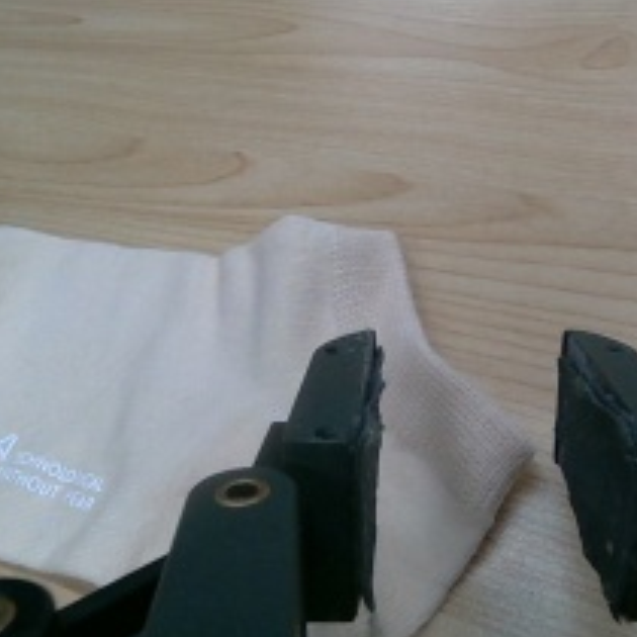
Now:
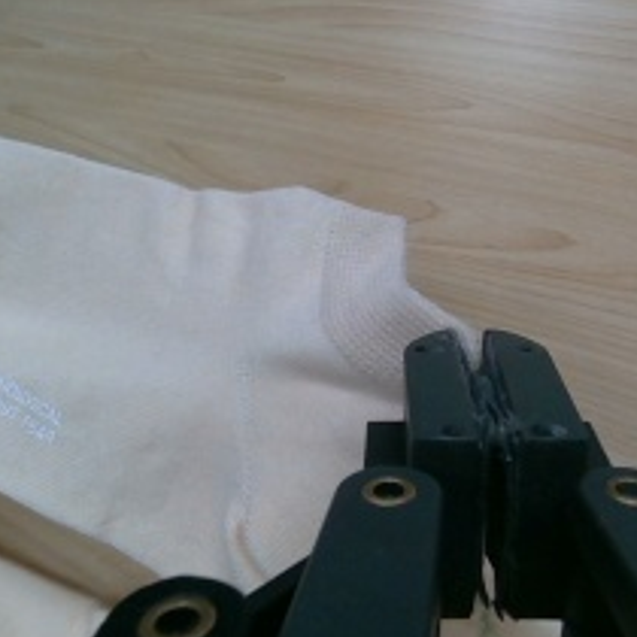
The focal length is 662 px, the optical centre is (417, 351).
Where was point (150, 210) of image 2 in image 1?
moved
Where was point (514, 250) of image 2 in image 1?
[336, 204]
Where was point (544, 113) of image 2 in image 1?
[383, 27]
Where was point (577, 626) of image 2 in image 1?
on the gripper
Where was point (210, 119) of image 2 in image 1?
out of view
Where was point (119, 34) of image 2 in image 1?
out of view
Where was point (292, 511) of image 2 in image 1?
out of view
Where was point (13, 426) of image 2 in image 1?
moved
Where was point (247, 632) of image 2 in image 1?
on the gripper
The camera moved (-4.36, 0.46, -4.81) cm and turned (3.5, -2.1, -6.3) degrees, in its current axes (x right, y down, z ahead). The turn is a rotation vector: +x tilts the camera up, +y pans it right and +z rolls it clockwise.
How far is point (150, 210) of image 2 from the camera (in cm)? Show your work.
In image 1: it moved, so can't triangulate
Depth ≈ 16.7 cm
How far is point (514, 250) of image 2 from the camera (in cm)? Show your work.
In image 1: (336, 204)
Lens distortion: small
Corrected for the turn = (336, 204) rotated by (-3.5, 2.1, 6.3) degrees = (375, 240)
Parallax in x = 375 − 514 = -139 px
Pixels from centre = 375 − 417 = -42 px
Depth = (focal length × move right − pixels from centre × move ahead) ÷ parallax = (662 × (-4.36) − (-42) × (-4.81)) ÷ (-139) = (-2886.32 − 202.02) ÷ (-139) = -3088.34 ÷ (-139) = 22.2 cm
